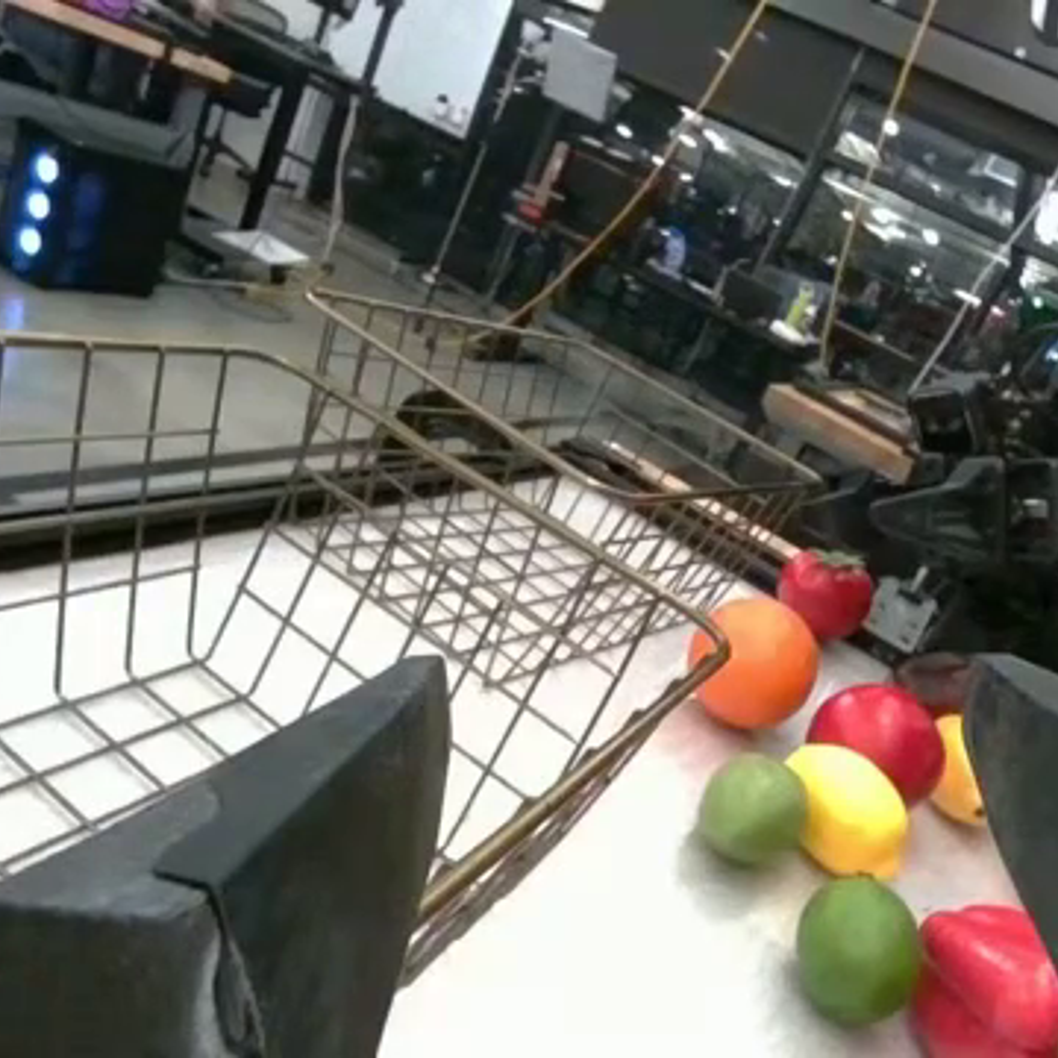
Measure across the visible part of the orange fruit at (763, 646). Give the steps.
Physical span ≈ 7.1 cm
Opposite edges: (748, 726), (773, 600)
Apparent span = √((773 - 748)² + (726 - 600)²) = 128 px
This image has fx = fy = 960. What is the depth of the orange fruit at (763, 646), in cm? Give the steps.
Distance = focal length · physical span / apparent span = 960 · 7.1 / 128 = 53.2 cm
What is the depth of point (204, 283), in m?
3.778
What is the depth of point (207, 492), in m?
0.471
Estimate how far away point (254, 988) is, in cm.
6.3
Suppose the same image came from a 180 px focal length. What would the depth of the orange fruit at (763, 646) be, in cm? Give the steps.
Distance = focal length · physical span / apparent span = 180 · 7.1 / 128 = 10.0 cm
